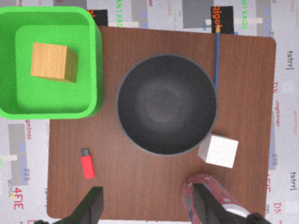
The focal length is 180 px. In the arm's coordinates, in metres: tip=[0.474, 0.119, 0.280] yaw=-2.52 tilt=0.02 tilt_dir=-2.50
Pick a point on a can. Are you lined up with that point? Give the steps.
Can: pixel (216, 192)
Spot straight below the gripper: (145, 146)
Offset right in the image ≈ 0.098 m
Offset up in the image ≈ -0.052 m
Image right, in the arm's axes = (cos(yaw), sin(yaw)) = (cos(-2.52), sin(-2.52)) = (-0.813, -0.582)
Image up, in the arm's axes = (-sin(yaw), cos(yaw)) = (0.582, -0.813)
Move = offset right * image right + offset up * image up = 0.098 * (-0.813, -0.582) + (-0.052) * (0.582, -0.813) = (-0.110, -0.015) m
Target = tip + move = (0.474, 0.119) + (-0.110, -0.015) = (0.364, 0.104) m
Length of the move = sqrt((-0.110)^2 + (-0.015)^2) = 0.111 m
Lined up (within 0.02 m)? 0.111 >= 0.02, so no
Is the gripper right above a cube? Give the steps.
Cube: pixel (218, 150)
Spot straight below the gripper: (145, 146)
Offset right in the image ≈ 0.115 m
Offset up in the image ≈ 0.000 m
Image right, in the arm's axes = (cos(yaw), sin(yaw)) = (cos(-2.52), sin(-2.52)) = (-0.813, -0.582)
Image up, in the arm's axes = (-sin(yaw), cos(yaw)) = (0.582, -0.813)
Move = offset right * image right + offset up * image up = 0.115 * (-0.813, -0.582) + 0.000 * (0.582, -0.813) = (-0.093, -0.067) m
Target = tip + move = (0.474, 0.119) + (-0.093, -0.067) = (0.381, 0.052) m
Length of the move = sqrt((-0.093)^2 + (-0.067)^2) = 0.115 m
Lined up (within 0.02 m)? 0.115 >= 0.02, so no
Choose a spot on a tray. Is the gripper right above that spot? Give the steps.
Tray: pixel (46, 92)
Spot straight below the gripper: (145, 146)
Offset right in the image ≈ -0.171 m
Offset up in the image ≈ 0.101 m
Image right, in the arm's axes = (cos(yaw), sin(yaw)) = (cos(-2.52), sin(-2.52)) = (-0.813, -0.582)
Image up, in the arm's axes = (-sin(yaw), cos(yaw)) = (0.582, -0.813)
Move = offset right * image right + offset up * image up = -0.171 * (-0.813, -0.582) + 0.101 * (0.582, -0.813) = (0.198, 0.017) m
Target = tip + move = (0.474, 0.119) + (0.198, 0.017) = (0.672, 0.136) m
Length of the move = sqrt(0.198^2 + 0.017^2) = 0.199 m
Lined up (within 0.02 m)? 0.199 >= 0.02, so no
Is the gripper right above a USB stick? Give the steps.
USB stick: pixel (87, 164)
Spot straight below the gripper: (145, 146)
Offset right in the image ≈ -0.102 m
Offset up in the image ≈ -0.026 m
Image right, in the arm's axes = (cos(yaw), sin(yaw)) = (cos(-2.52), sin(-2.52)) = (-0.813, -0.582)
Image up, in the arm's axes = (-sin(yaw), cos(yaw)) = (0.582, -0.813)
Move = offset right * image right + offset up * image up = -0.102 * (-0.813, -0.582) + (-0.026) * (0.582, -0.813) = (0.068, 0.081) m
Target = tip + move = (0.474, 0.119) + (0.068, 0.081) = (0.542, 0.200) m
Length of the move = sqrt(0.068^2 + 0.081^2) = 0.106 m
Lined up (within 0.02 m)? 0.106 >= 0.02, so no
